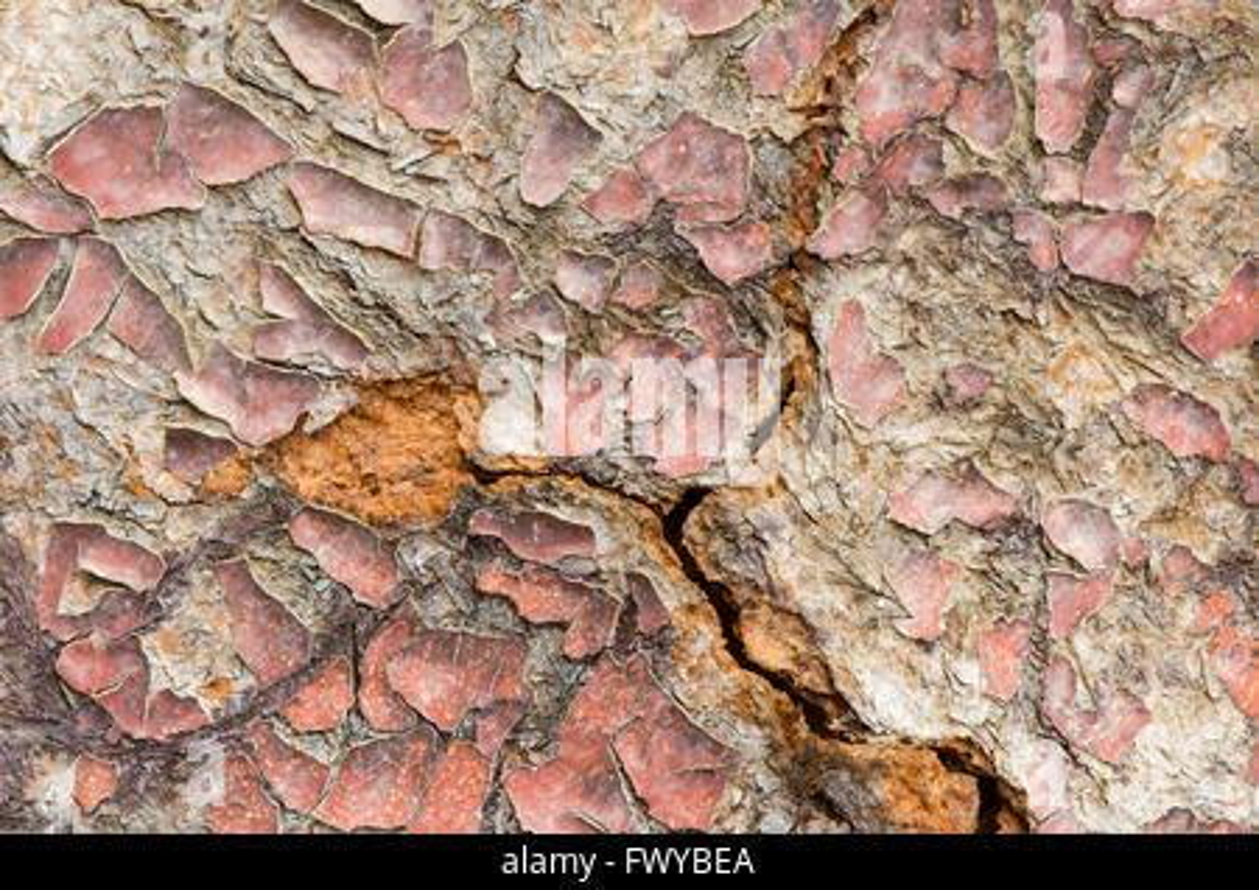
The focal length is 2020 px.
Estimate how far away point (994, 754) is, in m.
0.336
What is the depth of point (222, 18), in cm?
31.9
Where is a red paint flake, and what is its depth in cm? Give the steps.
Pixel: (124, 166)
Opposite edges: (57, 146), (202, 191)
Size in pixels = √((202 − 57)² + (191 − 146)²) = 152 px
Physical size ≈ 2.4 cm
Distance from the camera = focal length × physical size ÷ size in pixels = 2020 × 2.4 ÷ 152 = 31.9 cm
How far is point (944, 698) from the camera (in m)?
0.336
